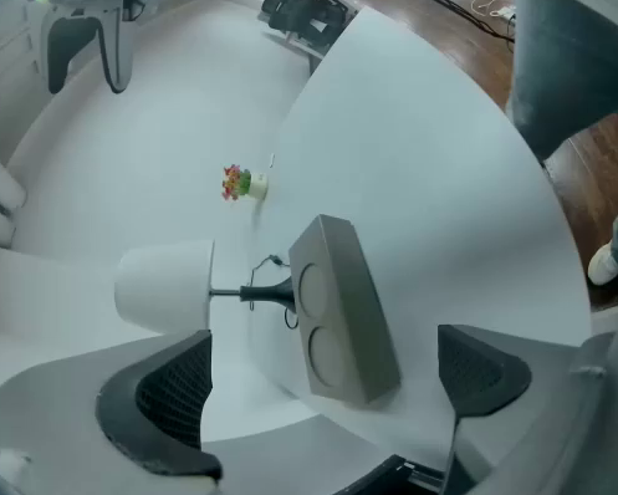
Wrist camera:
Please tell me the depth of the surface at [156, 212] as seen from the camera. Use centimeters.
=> ~90.4 centimeters
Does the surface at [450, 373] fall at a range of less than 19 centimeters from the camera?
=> Yes
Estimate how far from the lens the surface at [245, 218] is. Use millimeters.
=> ~1145 millimeters
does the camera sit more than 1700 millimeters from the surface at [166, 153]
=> No
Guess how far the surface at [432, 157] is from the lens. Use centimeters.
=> ~20.1 centimeters
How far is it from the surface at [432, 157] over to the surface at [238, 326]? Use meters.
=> ~0.956 meters
